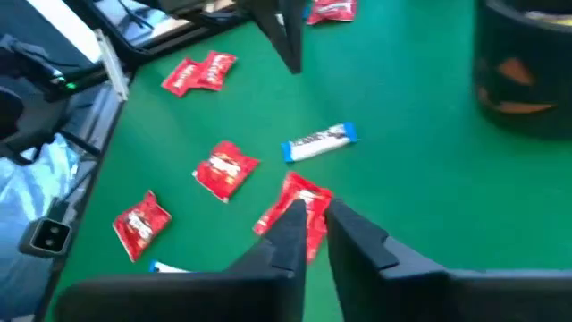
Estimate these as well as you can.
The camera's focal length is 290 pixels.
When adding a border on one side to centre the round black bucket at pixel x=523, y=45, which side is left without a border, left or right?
Left
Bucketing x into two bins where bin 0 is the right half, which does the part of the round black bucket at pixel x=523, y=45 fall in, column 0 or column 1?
Column 0
